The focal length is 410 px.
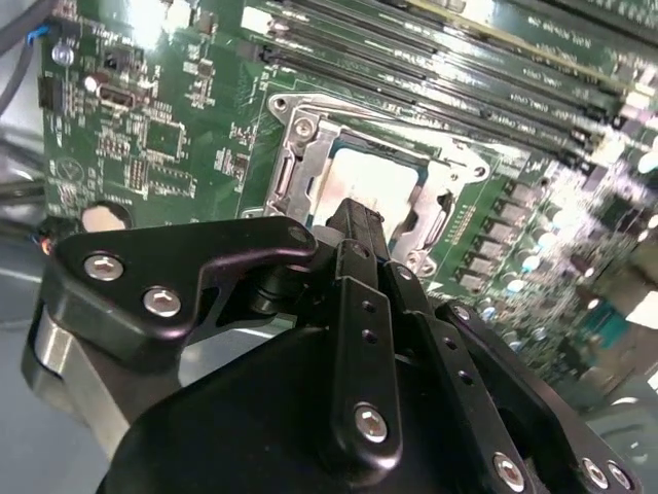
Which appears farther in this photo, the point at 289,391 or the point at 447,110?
the point at 447,110

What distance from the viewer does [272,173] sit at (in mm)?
187

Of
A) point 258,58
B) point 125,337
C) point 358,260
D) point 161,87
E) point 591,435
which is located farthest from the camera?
point 161,87

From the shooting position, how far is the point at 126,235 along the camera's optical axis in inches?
3.10

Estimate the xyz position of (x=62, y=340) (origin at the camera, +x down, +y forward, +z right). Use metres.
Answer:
(0.016, 0.068, -0.045)

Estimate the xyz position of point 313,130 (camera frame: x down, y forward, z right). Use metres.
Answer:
(-0.049, 0.172, -0.006)

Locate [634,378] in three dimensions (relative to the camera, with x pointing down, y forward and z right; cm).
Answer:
(7.0, 21.0, 16.1)

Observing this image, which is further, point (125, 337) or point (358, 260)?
point (358, 260)

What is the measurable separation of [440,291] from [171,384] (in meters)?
0.178

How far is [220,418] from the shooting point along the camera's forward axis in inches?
2.36

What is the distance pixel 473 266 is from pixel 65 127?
0.663 feet

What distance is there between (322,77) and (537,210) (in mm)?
121

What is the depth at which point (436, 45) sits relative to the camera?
159 millimetres

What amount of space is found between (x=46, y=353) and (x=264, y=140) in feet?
0.426

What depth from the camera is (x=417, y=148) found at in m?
0.181

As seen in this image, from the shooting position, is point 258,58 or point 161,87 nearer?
point 258,58

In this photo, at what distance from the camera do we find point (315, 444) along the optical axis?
63 millimetres

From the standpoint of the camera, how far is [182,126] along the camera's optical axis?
177mm

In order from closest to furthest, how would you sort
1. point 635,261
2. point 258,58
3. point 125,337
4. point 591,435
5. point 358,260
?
point 125,337 < point 591,435 < point 358,260 < point 258,58 < point 635,261

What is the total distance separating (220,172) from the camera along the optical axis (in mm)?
188

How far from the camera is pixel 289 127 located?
17.3 cm

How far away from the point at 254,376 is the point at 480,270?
0.166 m

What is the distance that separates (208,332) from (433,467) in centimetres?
5.7
